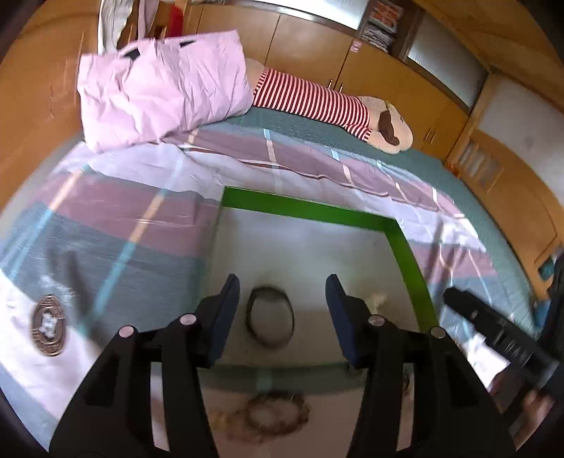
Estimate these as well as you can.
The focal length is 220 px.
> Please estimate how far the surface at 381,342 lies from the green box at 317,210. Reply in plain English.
Looks like 25.1 cm.
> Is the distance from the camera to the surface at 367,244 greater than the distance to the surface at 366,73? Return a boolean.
False
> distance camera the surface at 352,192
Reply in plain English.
49.5 cm or so.
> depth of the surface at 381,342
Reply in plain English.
That's 6.1 cm.
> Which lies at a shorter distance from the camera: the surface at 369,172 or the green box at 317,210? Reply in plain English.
The green box at 317,210 sits closer.
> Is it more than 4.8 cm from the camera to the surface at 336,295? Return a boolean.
True
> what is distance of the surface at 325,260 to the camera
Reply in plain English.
It's about 32.3 cm away.
